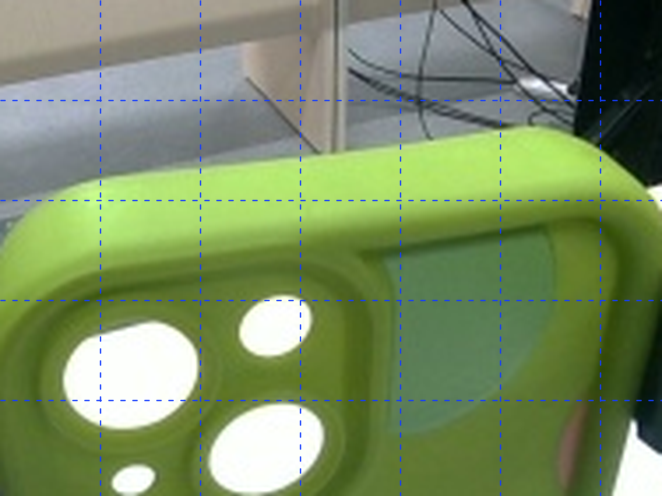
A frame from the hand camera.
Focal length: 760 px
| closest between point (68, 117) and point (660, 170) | point (660, 170) |
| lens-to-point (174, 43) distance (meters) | 1.56 |
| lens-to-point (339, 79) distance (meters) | 1.73 |
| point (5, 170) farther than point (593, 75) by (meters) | 0.36 |
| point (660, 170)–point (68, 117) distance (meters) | 1.47 |
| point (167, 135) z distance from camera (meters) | 1.96 |
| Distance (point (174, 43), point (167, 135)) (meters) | 0.43 |
